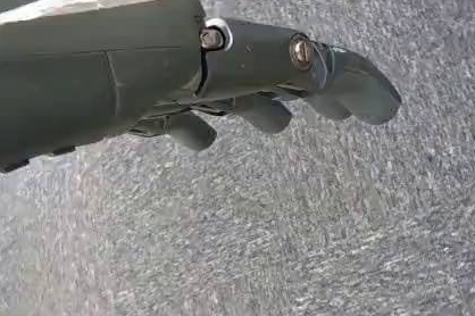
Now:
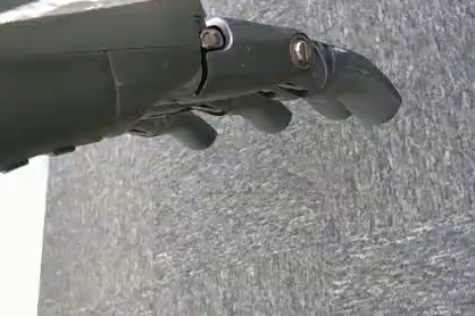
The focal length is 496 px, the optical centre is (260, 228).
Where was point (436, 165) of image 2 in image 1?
[381, 175]
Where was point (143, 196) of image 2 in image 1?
[98, 236]
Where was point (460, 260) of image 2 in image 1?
[413, 263]
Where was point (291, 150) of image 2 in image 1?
[242, 176]
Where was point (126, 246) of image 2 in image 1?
[85, 288]
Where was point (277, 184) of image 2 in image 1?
[232, 210]
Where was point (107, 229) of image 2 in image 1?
[63, 273]
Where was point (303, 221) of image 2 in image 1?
[261, 242]
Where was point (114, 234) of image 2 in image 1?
[71, 278]
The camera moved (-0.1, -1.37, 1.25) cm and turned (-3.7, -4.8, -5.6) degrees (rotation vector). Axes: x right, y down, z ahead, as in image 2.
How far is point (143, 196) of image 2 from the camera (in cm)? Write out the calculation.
In image 1: (98, 236)
Lens distortion: small
Corrected for the turn = (98, 236) rotated by (3.7, 4.8, 5.6) degrees = (144, 191)
Parallax in y = 191 - 196 = -5 px, too small to triangulate
Depth by eye ≈ 123.7 cm
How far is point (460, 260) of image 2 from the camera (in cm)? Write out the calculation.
In image 1: (413, 263)
Lens distortion: small
Corrected for the turn = (413, 263) rotated by (3.7, 4.8, 5.6) degrees = (456, 249)
Parallax in y = 249 - 260 = -11 px
Pixels from centre = 249 - 228 = 21 px
Depth = (focal length * move down - pixels from centre * move ahead) / parallax = (496 * (-1.37) - 21 * 1.25) / (-11) = (-679.52 - 26.25) / (-11) = -705.77 / (-11) = 64.2 cm
